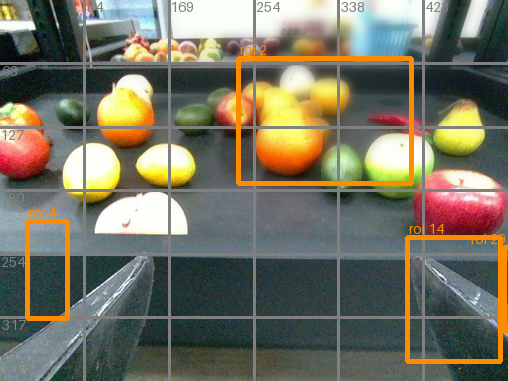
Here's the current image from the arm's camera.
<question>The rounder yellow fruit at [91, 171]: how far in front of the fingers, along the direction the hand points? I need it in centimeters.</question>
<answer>28 centimetres</answer>
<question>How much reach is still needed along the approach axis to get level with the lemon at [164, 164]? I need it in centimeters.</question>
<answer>31 centimetres</answer>
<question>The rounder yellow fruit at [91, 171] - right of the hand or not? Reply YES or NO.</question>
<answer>NO</answer>
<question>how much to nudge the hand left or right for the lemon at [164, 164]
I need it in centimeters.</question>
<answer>13 centimetres to the left</answer>
